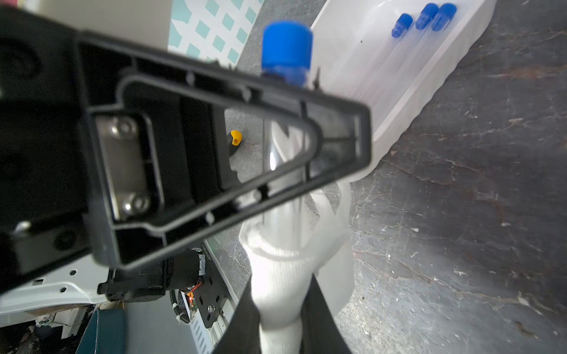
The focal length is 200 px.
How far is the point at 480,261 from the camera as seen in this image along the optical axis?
15.7cm

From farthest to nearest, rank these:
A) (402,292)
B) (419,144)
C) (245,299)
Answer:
(419,144) > (402,292) > (245,299)

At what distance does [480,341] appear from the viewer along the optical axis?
0.483 feet

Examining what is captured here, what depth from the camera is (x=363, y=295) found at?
20.4 centimetres

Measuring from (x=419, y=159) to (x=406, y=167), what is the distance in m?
0.014

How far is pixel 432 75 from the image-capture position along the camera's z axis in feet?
0.562

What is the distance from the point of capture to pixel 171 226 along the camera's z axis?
0.189 feet

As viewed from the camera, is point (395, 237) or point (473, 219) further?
point (395, 237)

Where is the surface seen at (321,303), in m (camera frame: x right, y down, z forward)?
(0.014, 0.040, 0.065)

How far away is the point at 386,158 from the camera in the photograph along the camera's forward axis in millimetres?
221

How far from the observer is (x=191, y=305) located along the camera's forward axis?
1.296 feet

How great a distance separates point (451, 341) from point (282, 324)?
0.181 metres

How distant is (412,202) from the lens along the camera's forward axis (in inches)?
7.70

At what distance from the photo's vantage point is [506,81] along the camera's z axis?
0.172m

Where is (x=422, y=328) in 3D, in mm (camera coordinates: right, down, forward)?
(123, 125, 169)

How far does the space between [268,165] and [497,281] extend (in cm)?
20.4

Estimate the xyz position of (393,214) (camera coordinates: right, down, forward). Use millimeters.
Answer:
(118, 42, 204)

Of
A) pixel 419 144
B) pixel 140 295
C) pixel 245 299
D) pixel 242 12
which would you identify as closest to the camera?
pixel 245 299

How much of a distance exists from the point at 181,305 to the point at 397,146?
18.78 inches

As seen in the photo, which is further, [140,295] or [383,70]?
[140,295]

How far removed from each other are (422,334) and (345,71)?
0.943ft

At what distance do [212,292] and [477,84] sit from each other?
0.440 metres

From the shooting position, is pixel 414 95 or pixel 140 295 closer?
pixel 414 95
